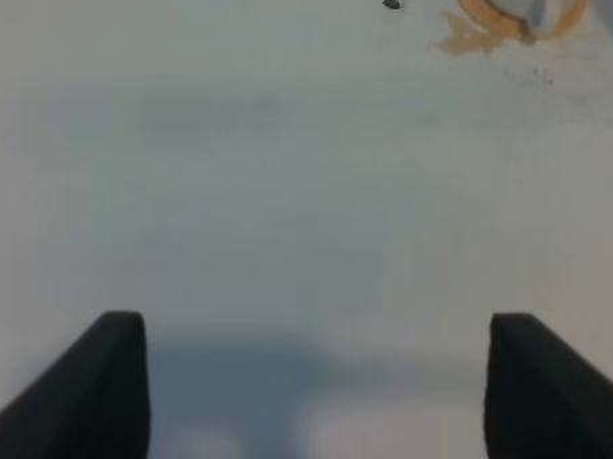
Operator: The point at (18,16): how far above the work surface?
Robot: 0 millimeters
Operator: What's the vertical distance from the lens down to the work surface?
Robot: 331 millimeters
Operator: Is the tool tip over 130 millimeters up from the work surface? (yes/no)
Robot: Yes
